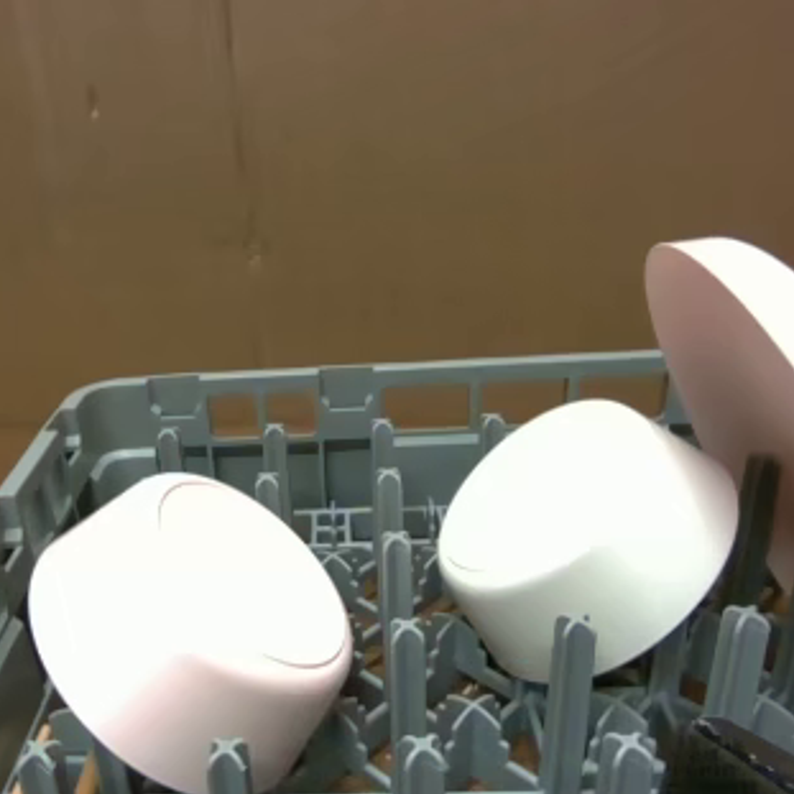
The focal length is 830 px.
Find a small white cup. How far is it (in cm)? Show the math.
Location: (585, 537)
Edge pixels: (482, 639), (681, 440)
Size in pixels = √((681 - 482)² + (639 - 440)²) = 281 px
Actual size ≈ 10.3 cm
Distance = focal length · actual size / size in pixels = 830 · 10.3 / 281 = 30.4 cm
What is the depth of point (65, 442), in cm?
41.1
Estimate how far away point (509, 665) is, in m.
0.318
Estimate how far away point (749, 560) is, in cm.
34.2
